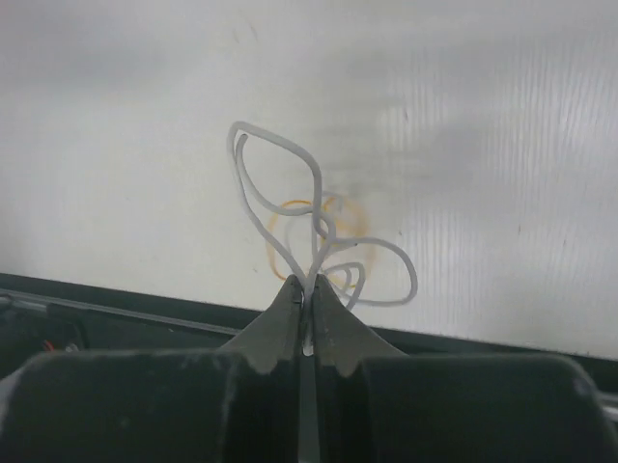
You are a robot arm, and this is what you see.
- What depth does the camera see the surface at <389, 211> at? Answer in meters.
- 0.277 meters
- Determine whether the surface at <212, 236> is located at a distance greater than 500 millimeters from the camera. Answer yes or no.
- no
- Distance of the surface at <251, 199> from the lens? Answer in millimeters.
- 315 millimeters
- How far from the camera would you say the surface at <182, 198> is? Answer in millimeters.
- 344 millimeters
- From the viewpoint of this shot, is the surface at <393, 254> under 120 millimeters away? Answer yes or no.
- no
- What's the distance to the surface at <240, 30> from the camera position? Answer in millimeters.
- 277 millimeters
